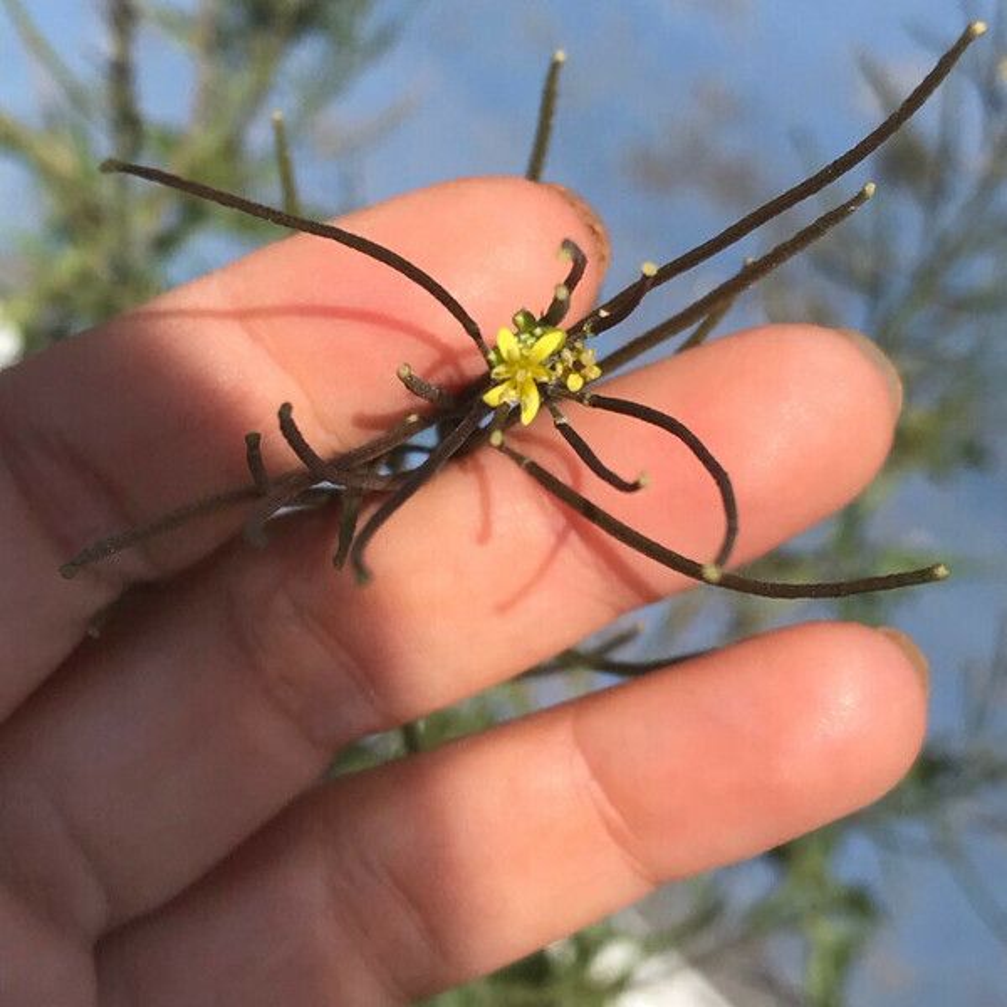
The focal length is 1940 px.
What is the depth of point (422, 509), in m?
0.170
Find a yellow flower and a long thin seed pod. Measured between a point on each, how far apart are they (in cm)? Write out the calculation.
Yellow flower: at (522, 368), depth ≈ 14.7 cm
Long thin seed pod: at (709, 569), depth ≈ 14.6 cm
Gap in the image plane ≈ 2.1 cm
Depth gap = 14.7 − 14.6 = 0.1 cm
Straight-line distance = √(gap in the image plane² + depth gap²) = √(2.1² + 0.1²) = 2.1 cm
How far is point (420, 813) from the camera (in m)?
0.181
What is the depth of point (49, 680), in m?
0.177
